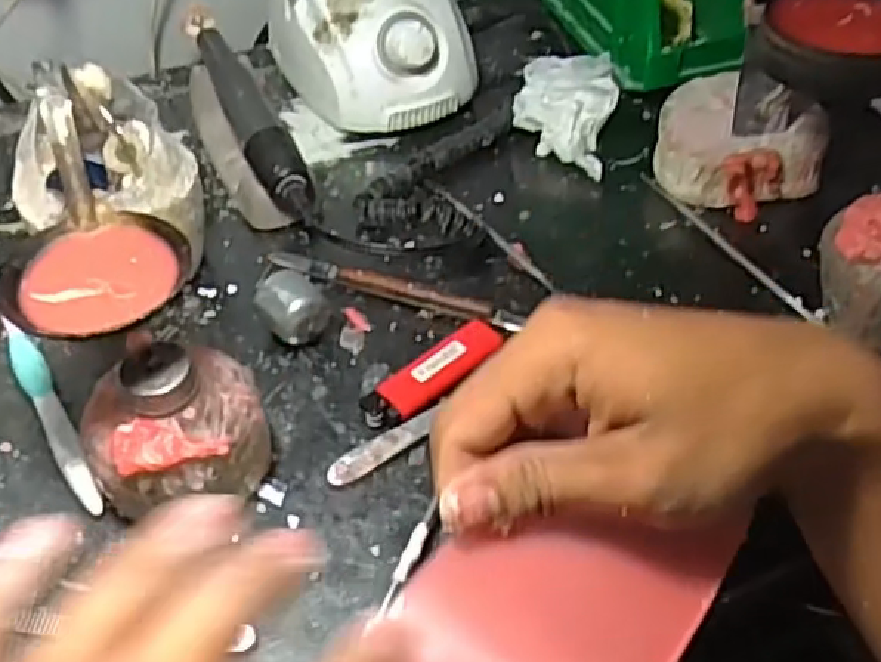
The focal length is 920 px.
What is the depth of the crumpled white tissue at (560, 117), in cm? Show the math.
Endpoints: (597, 56), (597, 182)
Real span ~ 7.9 cm
Span in pixels = 182 - 56 = 126 px
Distance from the camera = focal length * real span / span in pixels = 920 * 7.9 / 126 = 57.7 cm
